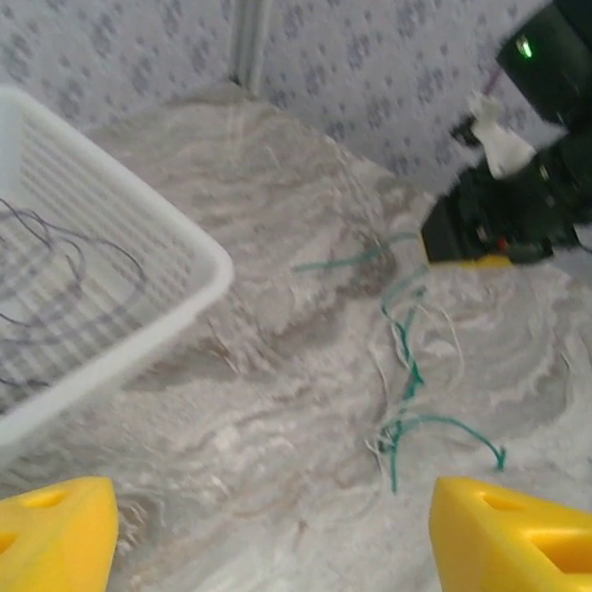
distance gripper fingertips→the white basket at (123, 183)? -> approx. 389 mm
